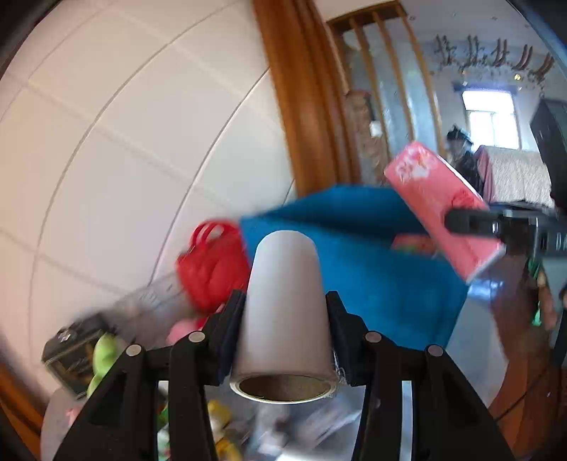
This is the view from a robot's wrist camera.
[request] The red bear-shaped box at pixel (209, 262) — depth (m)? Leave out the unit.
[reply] 0.611
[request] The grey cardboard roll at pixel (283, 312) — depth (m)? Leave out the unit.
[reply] 0.087
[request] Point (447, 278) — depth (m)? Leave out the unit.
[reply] 0.199
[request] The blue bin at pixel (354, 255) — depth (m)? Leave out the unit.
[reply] 0.313
